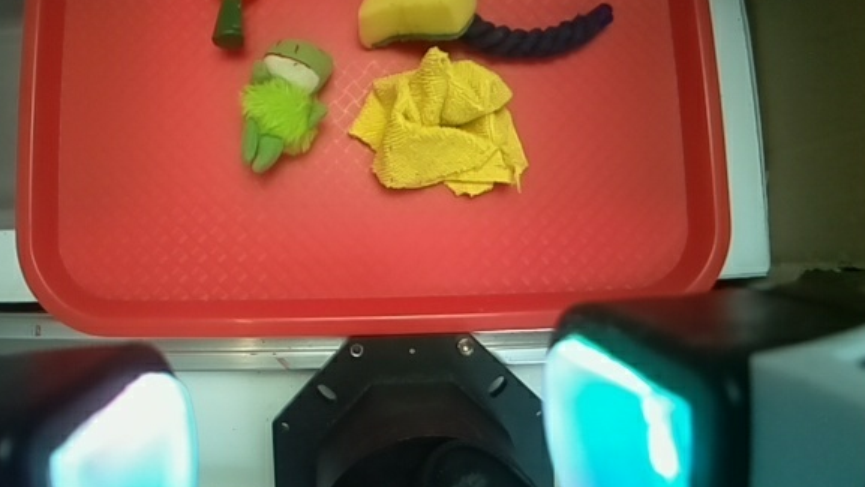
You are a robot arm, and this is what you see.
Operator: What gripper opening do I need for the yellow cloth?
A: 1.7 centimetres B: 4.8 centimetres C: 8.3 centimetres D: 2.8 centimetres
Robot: C: 8.3 centimetres
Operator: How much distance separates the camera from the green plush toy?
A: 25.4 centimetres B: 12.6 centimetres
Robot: A: 25.4 centimetres
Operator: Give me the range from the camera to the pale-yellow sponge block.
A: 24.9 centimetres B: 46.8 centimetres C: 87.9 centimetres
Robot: A: 24.9 centimetres
